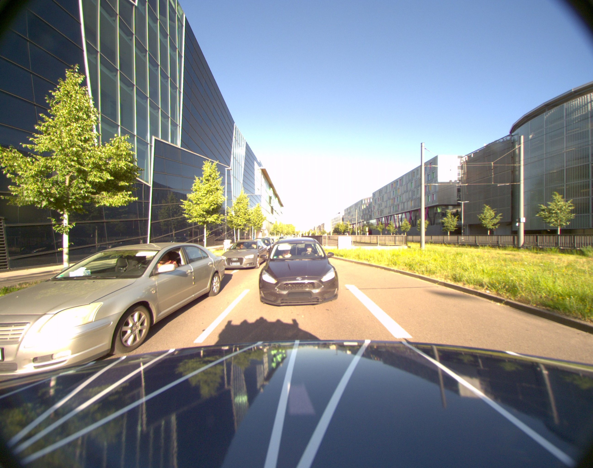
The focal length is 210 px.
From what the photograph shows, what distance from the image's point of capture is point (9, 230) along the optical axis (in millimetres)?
8582

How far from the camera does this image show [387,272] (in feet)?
28.2

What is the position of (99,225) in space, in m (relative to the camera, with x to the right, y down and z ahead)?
(-11.82, -0.64, 12.43)

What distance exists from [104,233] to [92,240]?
2.96 feet

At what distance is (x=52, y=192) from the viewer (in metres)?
6.81

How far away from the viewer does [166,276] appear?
3454 mm

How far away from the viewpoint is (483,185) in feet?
173

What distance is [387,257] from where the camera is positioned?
1230 centimetres

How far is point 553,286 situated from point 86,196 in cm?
1435

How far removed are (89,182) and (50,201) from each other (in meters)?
1.07

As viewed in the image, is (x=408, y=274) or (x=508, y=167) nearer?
(x=408, y=274)

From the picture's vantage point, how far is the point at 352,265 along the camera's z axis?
444 inches

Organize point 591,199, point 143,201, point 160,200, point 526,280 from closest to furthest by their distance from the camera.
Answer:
point 526,280, point 143,201, point 160,200, point 591,199

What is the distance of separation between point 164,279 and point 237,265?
6030mm

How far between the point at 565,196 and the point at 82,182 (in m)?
59.4

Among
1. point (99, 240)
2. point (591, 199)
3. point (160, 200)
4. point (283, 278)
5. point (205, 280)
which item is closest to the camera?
point (283, 278)

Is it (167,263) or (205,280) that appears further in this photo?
(205,280)

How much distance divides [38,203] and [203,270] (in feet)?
18.1

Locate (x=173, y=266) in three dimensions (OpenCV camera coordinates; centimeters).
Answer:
(-264, 65, 443)

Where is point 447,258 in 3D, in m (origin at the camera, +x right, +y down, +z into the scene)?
(8.28, 1.23, 11.49)

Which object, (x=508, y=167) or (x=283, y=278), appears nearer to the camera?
(x=283, y=278)

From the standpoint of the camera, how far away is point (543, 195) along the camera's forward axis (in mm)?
37830

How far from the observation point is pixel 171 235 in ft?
63.1
